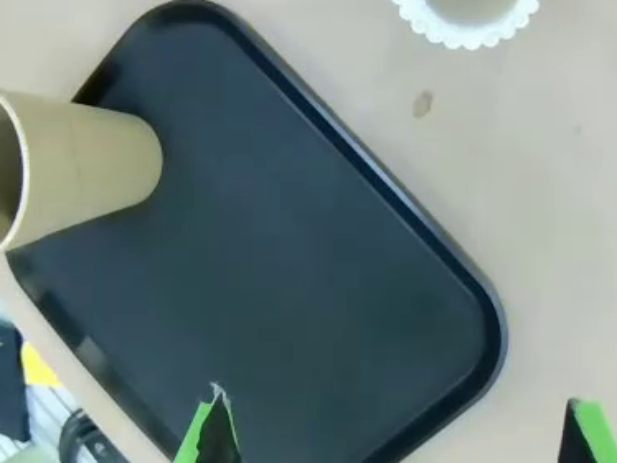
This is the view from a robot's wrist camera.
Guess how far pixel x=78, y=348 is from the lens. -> 0.432 m
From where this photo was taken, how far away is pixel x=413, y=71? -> 0.360 m
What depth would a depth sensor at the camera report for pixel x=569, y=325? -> 0.355 m
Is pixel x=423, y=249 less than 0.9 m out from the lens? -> Yep
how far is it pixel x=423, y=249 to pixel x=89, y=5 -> 0.302 m
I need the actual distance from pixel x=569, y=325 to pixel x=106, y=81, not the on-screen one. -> 0.359 m
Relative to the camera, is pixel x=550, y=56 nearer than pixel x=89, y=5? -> Yep
